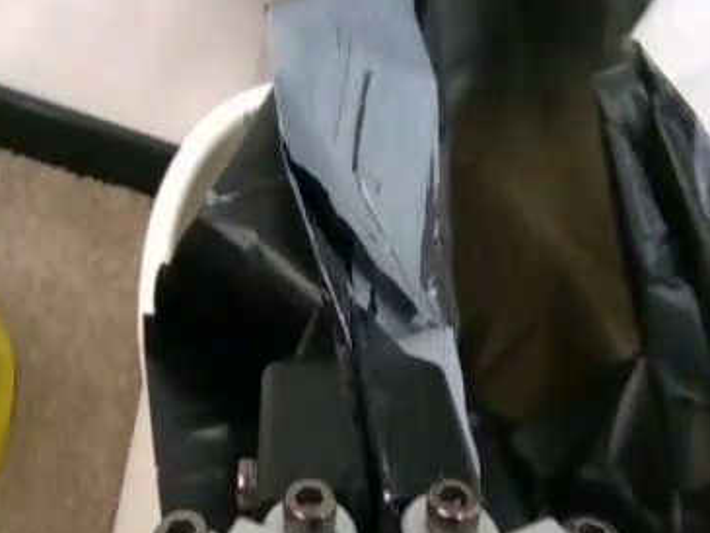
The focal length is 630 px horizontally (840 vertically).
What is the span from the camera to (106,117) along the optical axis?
563mm

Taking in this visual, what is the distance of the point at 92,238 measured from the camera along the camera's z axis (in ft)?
1.829

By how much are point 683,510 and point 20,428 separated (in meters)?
0.424

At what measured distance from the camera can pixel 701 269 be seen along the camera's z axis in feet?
0.785

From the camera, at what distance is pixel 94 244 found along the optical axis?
1.822 feet

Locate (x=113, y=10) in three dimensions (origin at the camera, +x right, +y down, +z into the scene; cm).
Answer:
(-19.4, -15.4, 50.3)

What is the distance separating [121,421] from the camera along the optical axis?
48.6 cm

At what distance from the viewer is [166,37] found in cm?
52.5

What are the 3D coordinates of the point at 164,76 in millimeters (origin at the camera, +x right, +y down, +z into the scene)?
(-166, -123, 546)

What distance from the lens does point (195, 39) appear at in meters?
0.531

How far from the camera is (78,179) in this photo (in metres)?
0.580

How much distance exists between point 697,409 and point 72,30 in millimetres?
480

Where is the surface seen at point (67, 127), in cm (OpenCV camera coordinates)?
(-25.9, -9.4, 55.3)

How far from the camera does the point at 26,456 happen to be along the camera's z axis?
17.18 inches
